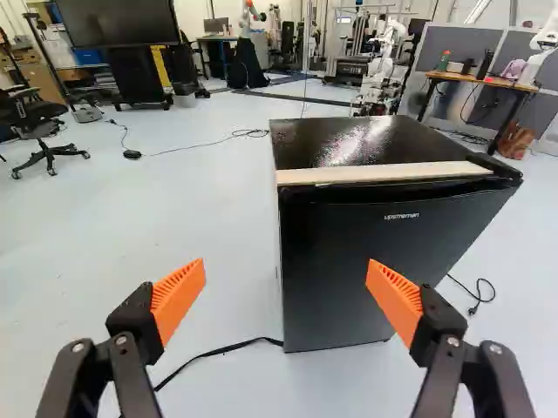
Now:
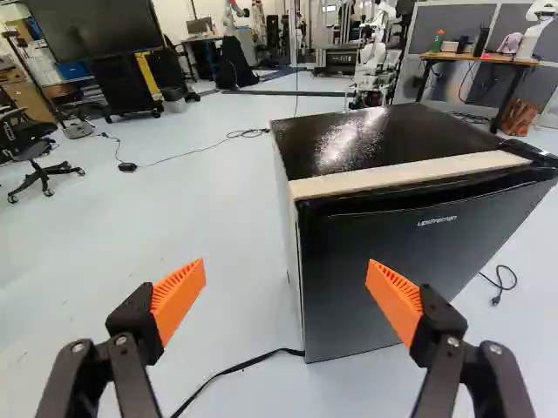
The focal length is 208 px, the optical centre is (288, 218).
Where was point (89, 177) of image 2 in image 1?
[94, 160]
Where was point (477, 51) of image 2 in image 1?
[480, 74]
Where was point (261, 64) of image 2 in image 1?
[273, 68]
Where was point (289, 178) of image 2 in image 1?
[276, 169]
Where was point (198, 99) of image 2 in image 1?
[208, 96]
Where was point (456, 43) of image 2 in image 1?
[461, 65]
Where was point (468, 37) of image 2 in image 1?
[473, 59]
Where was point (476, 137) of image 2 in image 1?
[450, 148]
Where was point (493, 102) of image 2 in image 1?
[492, 124]
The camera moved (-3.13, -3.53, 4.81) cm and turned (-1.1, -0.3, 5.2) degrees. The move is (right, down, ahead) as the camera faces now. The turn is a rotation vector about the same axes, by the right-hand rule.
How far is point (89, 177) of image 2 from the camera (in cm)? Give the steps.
Match in image 1: (94, 160)
Lens distortion: small
Corrected for the turn = (94, 160) rotated by (1.1, 0.3, -5.2) degrees = (90, 174)
Parallax in y = 174 - 177 = -3 px, too small to triangulate
Depth ≈ 213.5 cm
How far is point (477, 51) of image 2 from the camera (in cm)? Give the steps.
Match in image 1: (480, 74)
Lens distortion: too large to triangulate
Depth ≈ 204.8 cm
